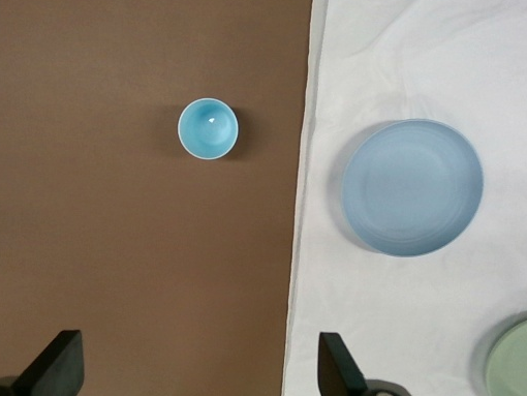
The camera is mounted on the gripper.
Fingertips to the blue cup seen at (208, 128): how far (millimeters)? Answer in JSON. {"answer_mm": 448}
